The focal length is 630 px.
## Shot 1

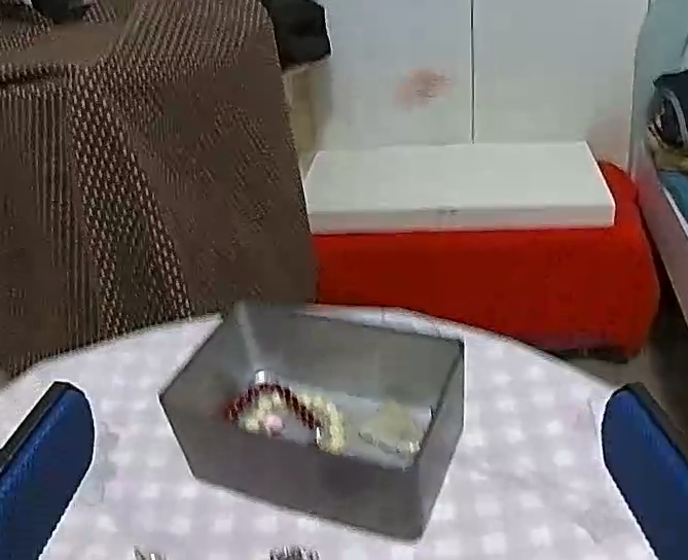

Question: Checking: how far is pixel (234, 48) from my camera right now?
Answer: 35.4 inches.

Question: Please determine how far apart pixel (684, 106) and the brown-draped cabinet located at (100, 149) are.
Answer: 39.8 inches.

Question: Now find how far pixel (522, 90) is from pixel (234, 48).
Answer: 28.2 inches.

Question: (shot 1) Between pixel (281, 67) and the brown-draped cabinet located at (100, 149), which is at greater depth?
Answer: Pixel (281, 67).

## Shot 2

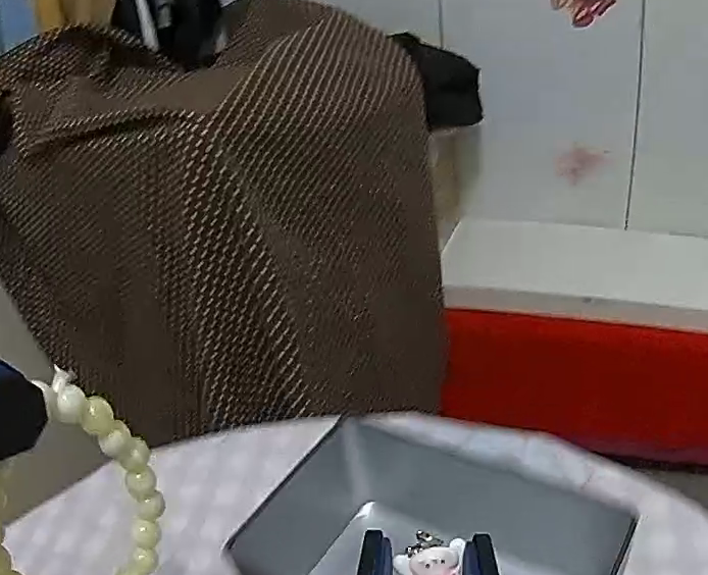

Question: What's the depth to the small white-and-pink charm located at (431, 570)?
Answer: 5.4 inches.

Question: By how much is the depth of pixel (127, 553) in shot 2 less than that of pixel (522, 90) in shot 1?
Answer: 39.9 inches.

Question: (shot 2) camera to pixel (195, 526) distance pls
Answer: 13.0 inches.

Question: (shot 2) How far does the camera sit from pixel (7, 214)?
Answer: 31.4 inches.

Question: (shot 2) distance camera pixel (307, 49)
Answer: 31.3 inches.

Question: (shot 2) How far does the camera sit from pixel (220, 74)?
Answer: 30.9 inches.

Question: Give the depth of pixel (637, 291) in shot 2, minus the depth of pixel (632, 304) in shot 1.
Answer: -6.2 inches.

